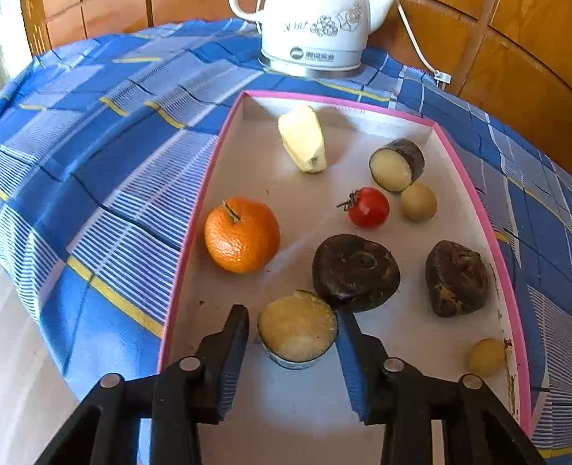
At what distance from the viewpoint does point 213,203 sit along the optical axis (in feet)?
0.512

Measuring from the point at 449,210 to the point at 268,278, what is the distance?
154mm

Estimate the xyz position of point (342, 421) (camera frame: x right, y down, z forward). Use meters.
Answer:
(0.027, 0.091, 0.106)

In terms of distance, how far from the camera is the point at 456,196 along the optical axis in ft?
0.615

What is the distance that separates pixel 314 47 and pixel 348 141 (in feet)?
0.531

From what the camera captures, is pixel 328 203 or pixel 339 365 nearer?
pixel 339 365

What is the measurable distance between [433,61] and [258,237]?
49.8 cm

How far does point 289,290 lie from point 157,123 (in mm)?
196

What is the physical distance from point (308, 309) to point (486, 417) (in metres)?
0.083

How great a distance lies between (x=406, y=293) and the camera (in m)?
0.148

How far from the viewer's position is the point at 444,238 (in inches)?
6.83

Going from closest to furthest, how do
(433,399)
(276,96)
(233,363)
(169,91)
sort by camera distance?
(433,399), (233,363), (276,96), (169,91)

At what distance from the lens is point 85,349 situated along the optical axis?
4.64 inches

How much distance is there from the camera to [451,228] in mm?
180

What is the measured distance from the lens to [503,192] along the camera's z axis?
0.767 feet

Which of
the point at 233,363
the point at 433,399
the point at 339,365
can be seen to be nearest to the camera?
the point at 433,399

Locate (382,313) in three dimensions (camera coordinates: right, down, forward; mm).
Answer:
(54, 45, 140)

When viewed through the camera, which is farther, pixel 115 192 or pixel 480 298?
pixel 115 192

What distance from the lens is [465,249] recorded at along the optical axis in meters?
0.140

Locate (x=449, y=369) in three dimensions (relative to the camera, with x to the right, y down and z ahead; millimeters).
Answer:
(95, 79, 121)

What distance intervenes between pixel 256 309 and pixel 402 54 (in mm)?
513

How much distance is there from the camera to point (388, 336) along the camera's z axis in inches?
5.23

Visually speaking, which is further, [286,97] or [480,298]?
[286,97]
